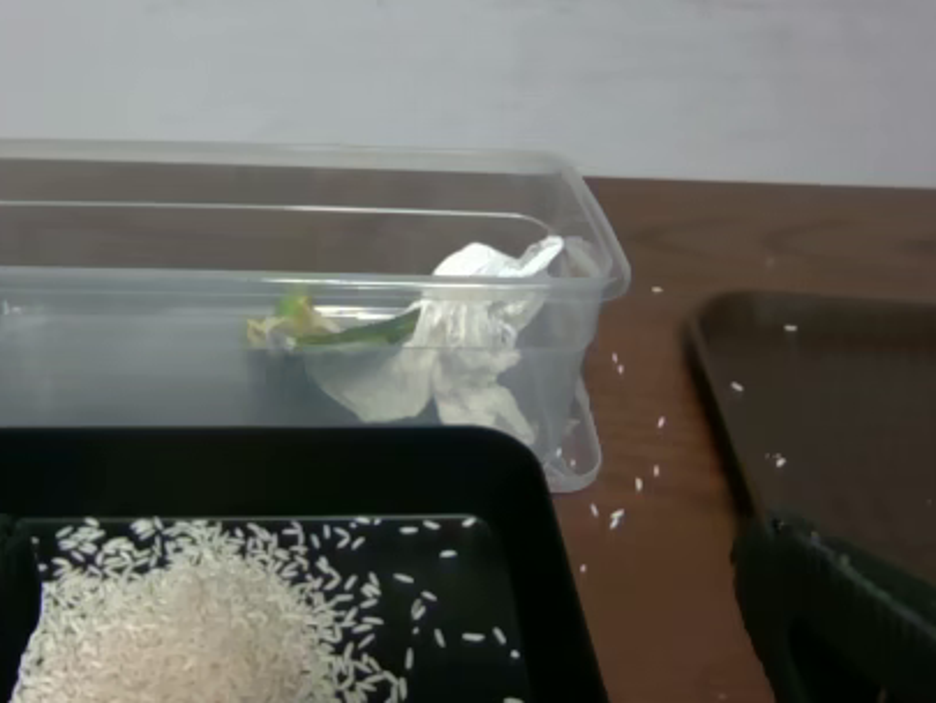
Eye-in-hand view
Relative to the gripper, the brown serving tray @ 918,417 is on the right.
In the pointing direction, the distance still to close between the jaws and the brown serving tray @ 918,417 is 9.1 inches.
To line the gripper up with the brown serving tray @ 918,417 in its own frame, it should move 10.4 inches right and 5.7 inches down.
